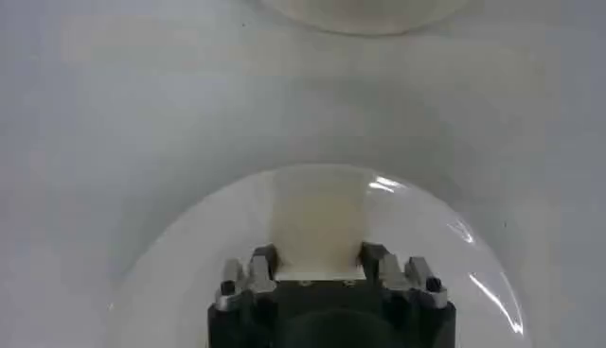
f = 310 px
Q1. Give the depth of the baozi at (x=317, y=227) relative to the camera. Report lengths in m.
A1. 0.22

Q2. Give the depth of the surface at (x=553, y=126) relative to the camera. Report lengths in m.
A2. 0.26

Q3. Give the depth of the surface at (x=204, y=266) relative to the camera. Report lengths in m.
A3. 0.22

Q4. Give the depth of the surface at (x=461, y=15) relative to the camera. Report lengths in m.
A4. 0.26

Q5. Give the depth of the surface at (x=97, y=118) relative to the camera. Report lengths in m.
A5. 0.24

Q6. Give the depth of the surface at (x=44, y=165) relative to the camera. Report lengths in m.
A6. 0.24

